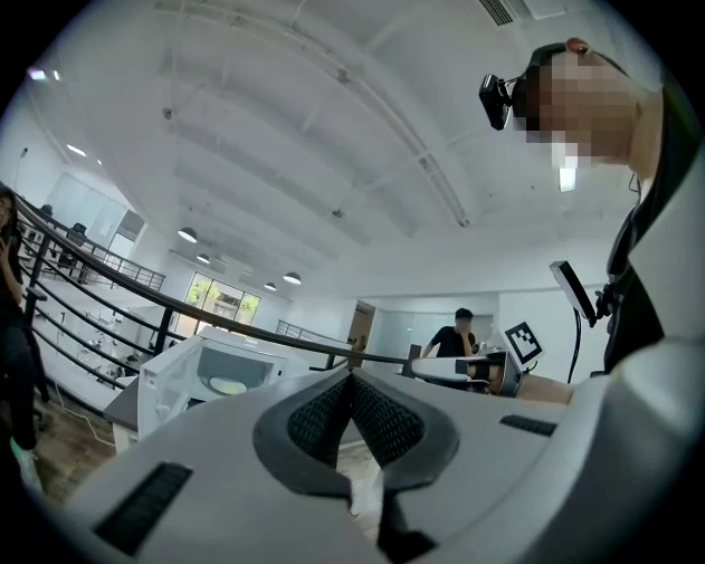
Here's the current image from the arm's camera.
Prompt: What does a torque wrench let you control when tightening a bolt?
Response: How much turning force is applied.

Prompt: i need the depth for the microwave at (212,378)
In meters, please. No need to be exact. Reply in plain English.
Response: About 0.6 m.

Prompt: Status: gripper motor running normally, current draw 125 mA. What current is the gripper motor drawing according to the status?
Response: The gripper motor is drawing 125 mA.

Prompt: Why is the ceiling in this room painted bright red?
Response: It isn't red; the ceiling is white.

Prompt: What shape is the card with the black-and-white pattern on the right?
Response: The patterned card is square.

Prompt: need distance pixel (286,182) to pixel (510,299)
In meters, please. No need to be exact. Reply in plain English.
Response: About 4.9 m.

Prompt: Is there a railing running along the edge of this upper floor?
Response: Yes, a dark railing with several bars runs along the edge.

